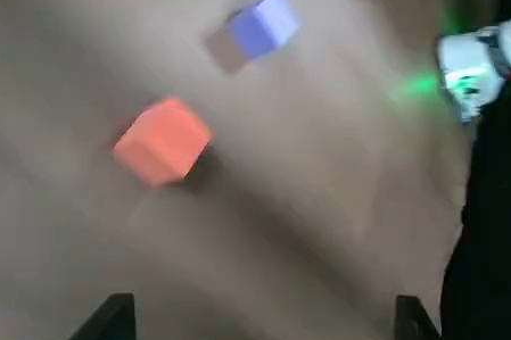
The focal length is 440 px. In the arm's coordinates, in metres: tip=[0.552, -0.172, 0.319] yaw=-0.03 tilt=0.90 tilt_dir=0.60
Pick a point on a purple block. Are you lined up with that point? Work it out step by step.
Purple block: at (263, 24)
Going straight down, the gripper lands at: (13, 312)
Gap right in the picture ≈ 0.165 m
Gap up in the picture ≈ 0.316 m
Picture right, in the arm's axes = (cos(yaw), sin(yaw)) = (cos(-0.03), sin(-0.03)) = (1.000, -0.030)
Picture up, in the arm's axes = (-sin(yaw), cos(yaw)) = (0.030, 1.000)
Move = gap right × picture right + gap up × picture up = 0.165 × (1.000, -0.030) + 0.316 × (0.030, 1.000) = (0.174, 0.311) m
Goal = tip + move = (0.552, -0.172) + (0.174, 0.311) = (0.726, 0.139) m
Length of the move = √(0.174² + 0.311²) = 0.356 m
Lined up (within 0.02 m)? 0.356 ≥ 0.02, so no
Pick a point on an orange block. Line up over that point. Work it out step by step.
Orange block: at (162, 140)
Going straight down, the gripper lands at: (13, 312)
Gap right in the picture ≈ 0.084 m
Gap up in the picture ≈ 0.164 m
Picture right, in the arm's axes = (cos(yaw), sin(yaw)) = (cos(-0.03), sin(-0.03)) = (1.000, -0.030)
Picture up, in the arm's axes = (-sin(yaw), cos(yaw)) = (0.030, 1.000)
Move = gap right × picture right + gap up × picture up = 0.084 × (1.000, -0.030) + 0.164 × (0.030, 1.000) = (0.089, 0.161) m
Goal = tip + move = (0.552, -0.172) + (0.089, 0.161) = (0.641, -0.011) m
Length of the move = √(0.089² + 0.161²) = 0.184 m
Lined up to begin with (within 0.02 m)? 0.184 ≥ 0.02, so no
